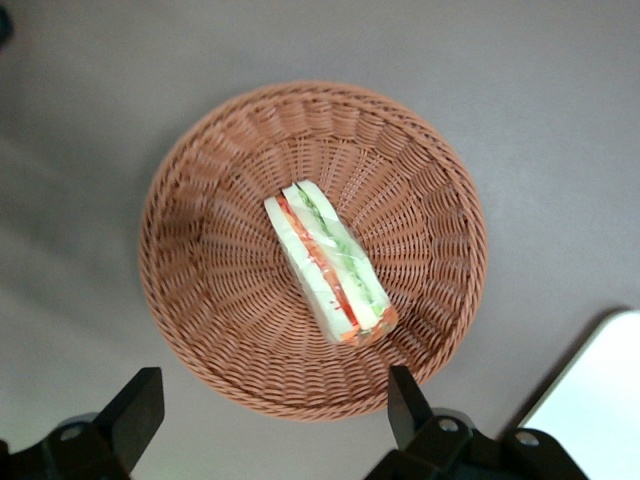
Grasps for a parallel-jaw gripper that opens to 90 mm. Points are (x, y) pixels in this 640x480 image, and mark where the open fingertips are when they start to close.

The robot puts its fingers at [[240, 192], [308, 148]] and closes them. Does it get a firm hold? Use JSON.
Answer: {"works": false, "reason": "misses"}

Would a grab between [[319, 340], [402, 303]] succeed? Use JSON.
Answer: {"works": true}

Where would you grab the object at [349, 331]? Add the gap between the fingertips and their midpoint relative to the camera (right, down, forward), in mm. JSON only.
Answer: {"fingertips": [[289, 312], [395, 264]], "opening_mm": 86, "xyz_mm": [14, 32, 284]}

